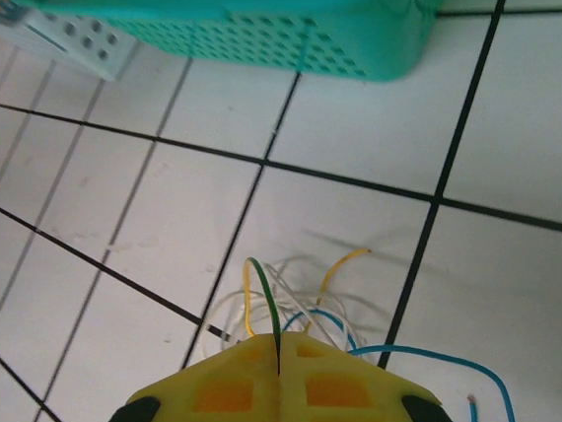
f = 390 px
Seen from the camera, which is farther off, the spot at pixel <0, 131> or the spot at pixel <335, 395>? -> Of the spot at pixel <0, 131> and the spot at pixel <335, 395>, the camera is farther from the spot at pixel <0, 131>.
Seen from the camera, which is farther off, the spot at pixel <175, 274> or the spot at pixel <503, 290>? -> Of the spot at pixel <175, 274> and the spot at pixel <503, 290>, the camera is farther from the spot at pixel <175, 274>.
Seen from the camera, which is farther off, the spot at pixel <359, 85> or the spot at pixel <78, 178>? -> Of the spot at pixel <359, 85> and the spot at pixel <78, 178>, the camera is farther from the spot at pixel <78, 178>.
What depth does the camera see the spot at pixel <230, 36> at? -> The spot at pixel <230, 36> has a depth from the camera of 0.200 meters.
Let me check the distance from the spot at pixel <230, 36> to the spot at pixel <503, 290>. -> The straight-line distance between the spot at pixel <230, 36> and the spot at pixel <503, 290> is 0.174 meters.
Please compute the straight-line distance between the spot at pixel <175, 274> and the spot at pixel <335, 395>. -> The actual distance between the spot at pixel <175, 274> and the spot at pixel <335, 395> is close to 0.184 meters.
